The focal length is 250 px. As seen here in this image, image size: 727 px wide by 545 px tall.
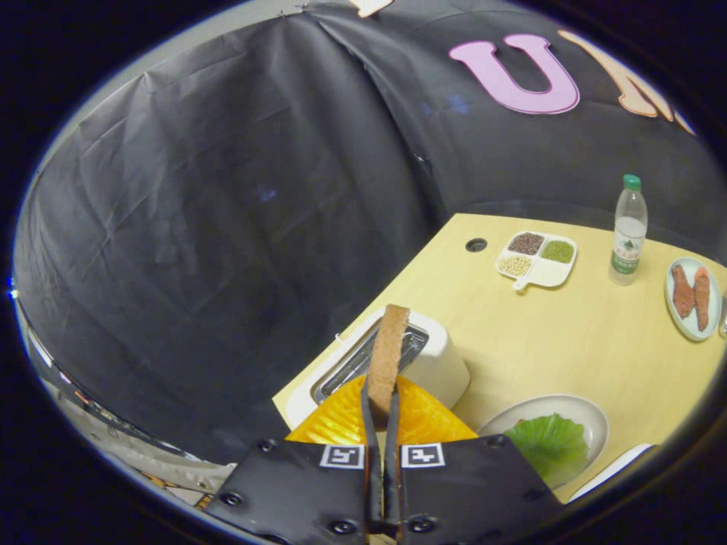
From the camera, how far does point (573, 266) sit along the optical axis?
362 mm

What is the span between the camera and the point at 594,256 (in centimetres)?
34.1

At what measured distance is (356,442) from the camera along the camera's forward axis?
0.071 m

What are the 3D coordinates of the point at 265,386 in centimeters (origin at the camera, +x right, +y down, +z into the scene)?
(-36.7, 46.7, 76.7)

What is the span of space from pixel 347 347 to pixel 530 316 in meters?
0.310

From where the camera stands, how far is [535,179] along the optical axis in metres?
0.530

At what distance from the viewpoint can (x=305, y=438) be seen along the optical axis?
73 mm

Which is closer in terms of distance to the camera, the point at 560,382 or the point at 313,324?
the point at 560,382

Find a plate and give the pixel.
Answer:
(593, 420)

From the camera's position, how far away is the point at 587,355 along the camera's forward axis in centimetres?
23.4

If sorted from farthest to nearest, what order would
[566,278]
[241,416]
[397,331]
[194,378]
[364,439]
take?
1. [241,416]
2. [194,378]
3. [566,278]
4. [397,331]
5. [364,439]

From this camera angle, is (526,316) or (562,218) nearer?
(526,316)

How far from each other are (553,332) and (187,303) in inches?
34.84

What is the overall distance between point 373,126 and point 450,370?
2.670ft

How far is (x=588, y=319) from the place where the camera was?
27.2cm

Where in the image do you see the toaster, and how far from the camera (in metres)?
[435,359], 0.224 metres

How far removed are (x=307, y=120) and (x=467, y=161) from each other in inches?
21.04

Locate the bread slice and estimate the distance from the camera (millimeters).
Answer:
(387, 356), 118 millimeters

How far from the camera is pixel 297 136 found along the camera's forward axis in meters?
0.656

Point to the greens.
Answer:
(550, 444)

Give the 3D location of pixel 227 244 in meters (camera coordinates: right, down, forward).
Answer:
(-0.393, -0.094, 0.639)

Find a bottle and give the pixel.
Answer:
(628, 230)
